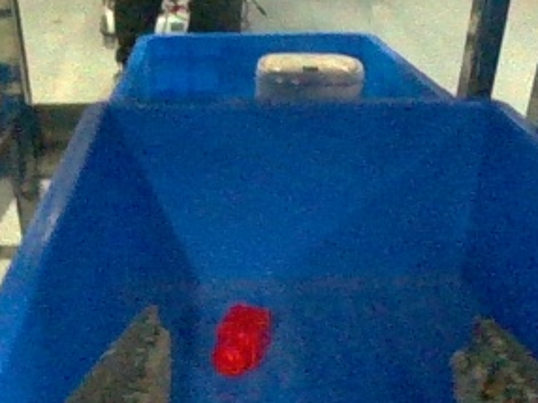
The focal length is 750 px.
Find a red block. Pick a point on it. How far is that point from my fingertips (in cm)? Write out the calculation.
Where the fingertips would meet: pixel (298, 336), depth ~ 10.1 cm
Red block: pixel (237, 339), depth ~ 57.2 cm
Ahead = object depth - fingertip depth = 57.2 - 10.1 = 47.1 cm
Right of the fingertips ~ -0.5 cm
Down from the fingertips ~ 10.9 cm
Total distance = sqrt(ahead**2 + right**2 + down**2) = sqrt(47.1**2 + (-0.5)**2 + 10.9**2) = 48.3 cm
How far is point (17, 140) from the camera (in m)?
1.034
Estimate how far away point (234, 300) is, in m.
0.666
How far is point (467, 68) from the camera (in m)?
1.077
